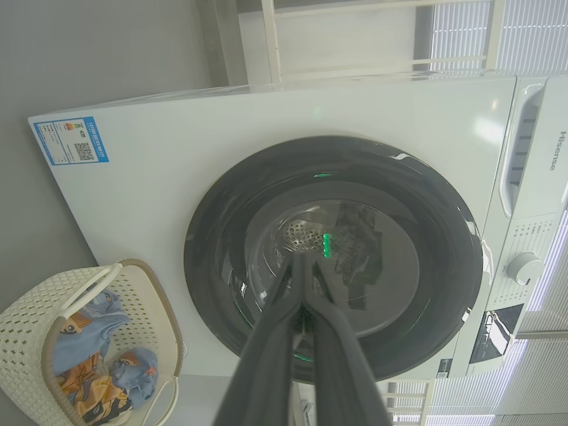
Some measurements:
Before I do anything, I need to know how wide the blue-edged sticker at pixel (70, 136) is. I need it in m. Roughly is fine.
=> Probably around 0.07 meters.
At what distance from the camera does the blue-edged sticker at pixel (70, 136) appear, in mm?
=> The camera is 427 millimeters from the blue-edged sticker at pixel (70, 136).
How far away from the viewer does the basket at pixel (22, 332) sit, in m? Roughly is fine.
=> 0.35 meters from the camera.
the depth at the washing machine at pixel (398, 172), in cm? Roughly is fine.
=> I'd say 39 centimeters.
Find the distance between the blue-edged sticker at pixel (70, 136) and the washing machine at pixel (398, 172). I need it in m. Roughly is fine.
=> Roughly 0.49 meters.
